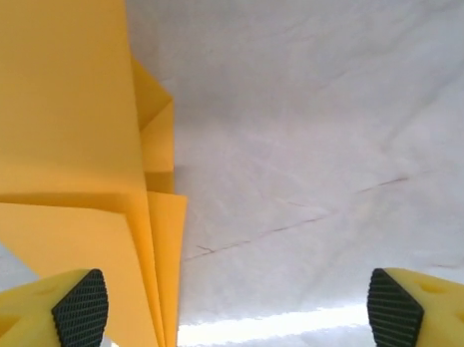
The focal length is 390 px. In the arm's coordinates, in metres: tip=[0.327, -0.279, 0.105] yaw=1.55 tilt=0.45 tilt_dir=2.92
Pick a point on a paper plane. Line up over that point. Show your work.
Paper plane: at (50, 100)
Going straight down, the gripper lands at: (216, 214)
Offset right in the image ≈ -0.063 m
Offset up in the image ≈ 0.050 m
Image right, in the arm's axes = (cos(yaw), sin(yaw)) = (cos(1.55), sin(1.55)) = (0.021, 1.000)
Image up, in the arm's axes = (-sin(yaw), cos(yaw)) = (-1.000, 0.021)
Move = offset right × image right + offset up × image up = -0.063 × (0.021, 1.000) + 0.050 × (-1.000, 0.021) = (-0.051, -0.062) m
Goal = tip + move = (0.327, -0.279) + (-0.051, -0.062) = (0.276, -0.341) m
Length of the move = √((-0.051)² + (-0.062)²) = 0.080 m
Lined up before the move (within 0.02 m)? 0.080 ≥ 0.02, so no
